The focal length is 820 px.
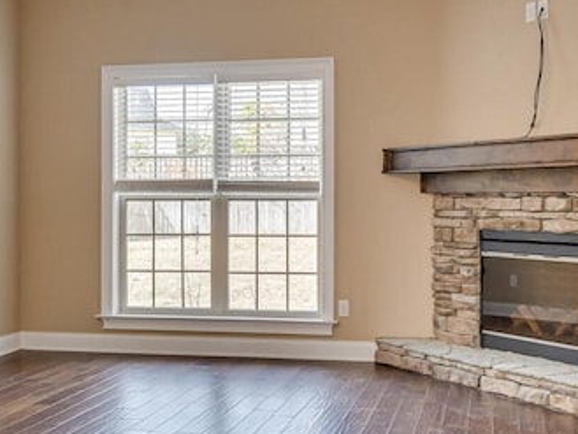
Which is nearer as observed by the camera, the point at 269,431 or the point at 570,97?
the point at 269,431

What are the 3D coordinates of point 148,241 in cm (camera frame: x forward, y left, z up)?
(631, 107, -19)

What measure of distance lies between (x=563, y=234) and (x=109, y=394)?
2865mm

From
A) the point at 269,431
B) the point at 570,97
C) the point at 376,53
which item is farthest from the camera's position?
the point at 376,53

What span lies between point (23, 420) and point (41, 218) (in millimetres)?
2360

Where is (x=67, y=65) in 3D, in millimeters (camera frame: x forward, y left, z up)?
(6345, 1723, 1176)

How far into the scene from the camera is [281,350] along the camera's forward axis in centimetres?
605

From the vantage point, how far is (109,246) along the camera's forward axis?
631cm

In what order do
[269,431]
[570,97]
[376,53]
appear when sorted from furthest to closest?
[376,53] → [570,97] → [269,431]

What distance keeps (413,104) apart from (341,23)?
792 millimetres

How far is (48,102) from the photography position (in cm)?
639

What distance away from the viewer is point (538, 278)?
17.1ft

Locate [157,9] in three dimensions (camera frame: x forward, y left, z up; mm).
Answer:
(6190, 1003, 1579)

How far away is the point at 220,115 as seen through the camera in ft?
20.1

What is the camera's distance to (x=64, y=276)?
6.39 meters

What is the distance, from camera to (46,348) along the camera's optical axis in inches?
252

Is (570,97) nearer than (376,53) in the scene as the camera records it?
Yes

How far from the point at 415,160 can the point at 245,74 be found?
1433 millimetres

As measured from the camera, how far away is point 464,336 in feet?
18.3

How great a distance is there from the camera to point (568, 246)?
4972mm

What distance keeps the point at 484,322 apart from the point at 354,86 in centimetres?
188

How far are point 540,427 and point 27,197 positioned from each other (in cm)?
417

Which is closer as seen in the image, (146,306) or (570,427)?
(570,427)
